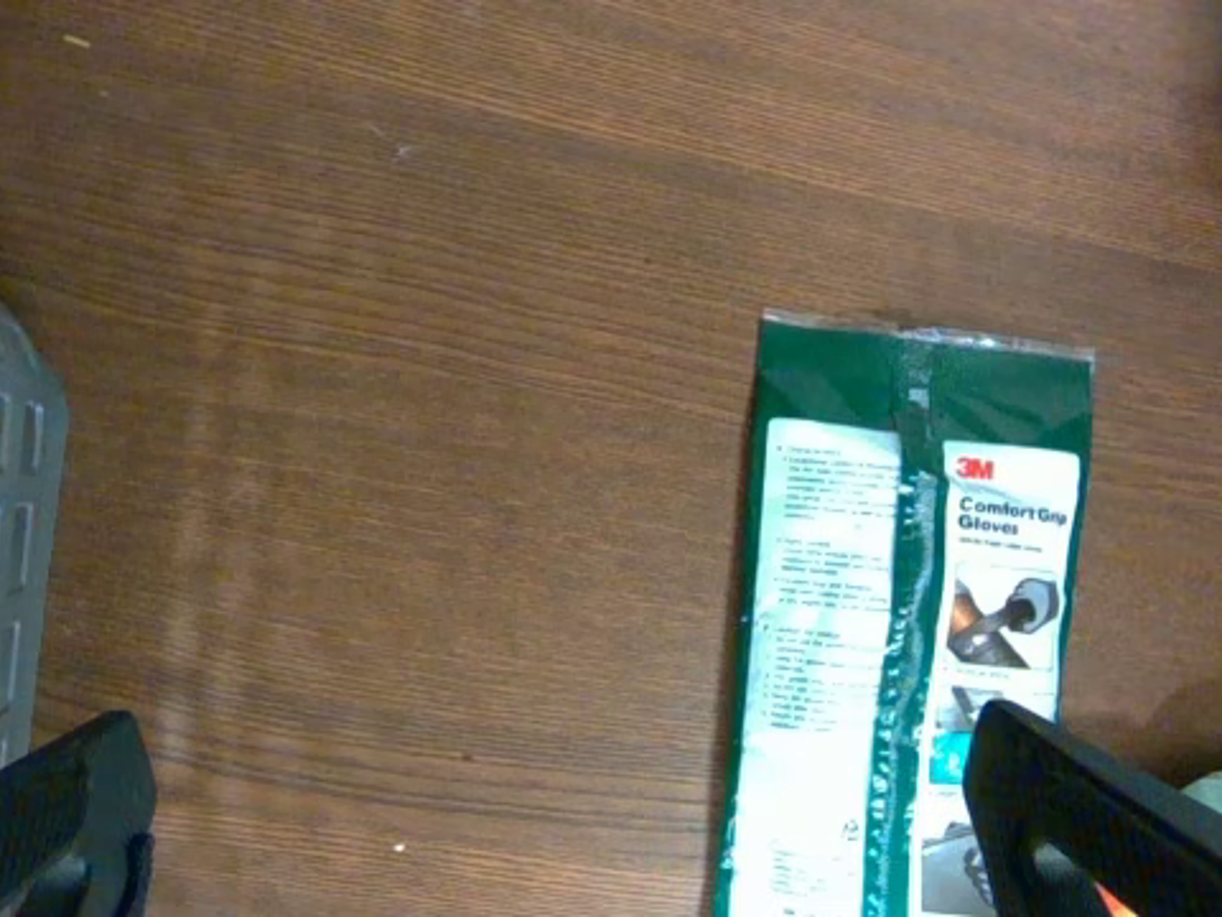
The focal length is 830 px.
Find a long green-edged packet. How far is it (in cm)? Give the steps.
Location: (922, 424)
Endpoints: (743, 614), (1066, 639)
Apparent size = sqrt((1066 - 743)^2 + (639 - 614)^2) = 324 px
True size: about 13.0 cm
Depth = focal length * true size / apparent size = 830 * 13.0 / 324 = 33.3 cm
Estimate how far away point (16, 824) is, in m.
0.072
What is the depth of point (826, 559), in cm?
31.5
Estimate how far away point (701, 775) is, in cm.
32.4
